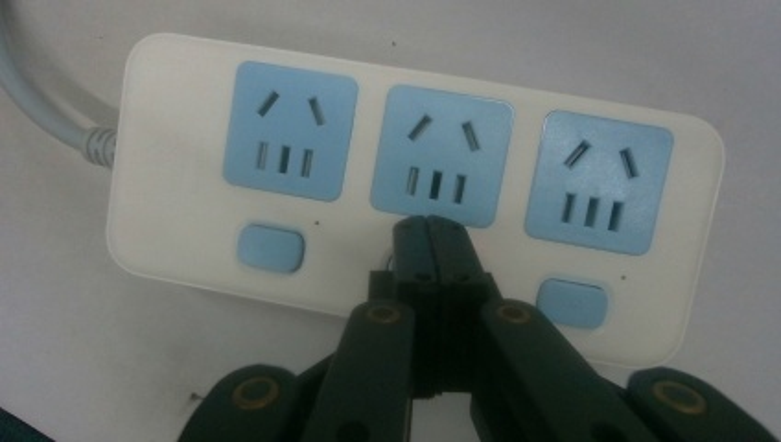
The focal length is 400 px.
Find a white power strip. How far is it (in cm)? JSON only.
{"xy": [174, 249], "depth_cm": 11.2}
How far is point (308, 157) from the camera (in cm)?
10.8
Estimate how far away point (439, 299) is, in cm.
7.4
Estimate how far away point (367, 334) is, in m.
0.066
